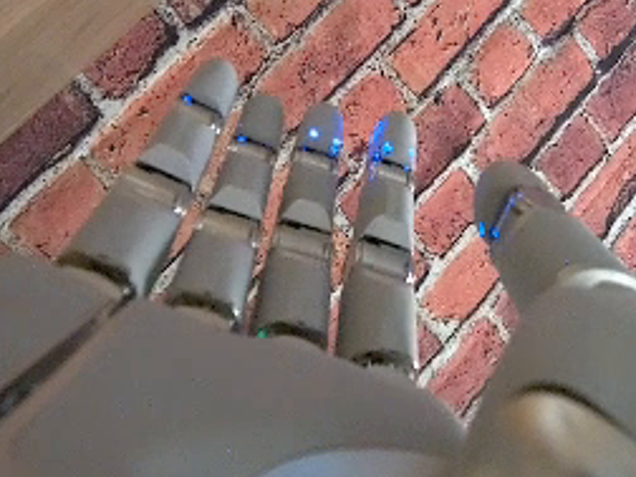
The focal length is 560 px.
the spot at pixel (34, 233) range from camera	560 millimeters
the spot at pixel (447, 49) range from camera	616 millimeters
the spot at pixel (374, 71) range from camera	604 millimeters
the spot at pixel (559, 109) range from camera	643 millimeters
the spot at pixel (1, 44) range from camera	390 millimeters
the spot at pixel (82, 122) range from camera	560 millimeters
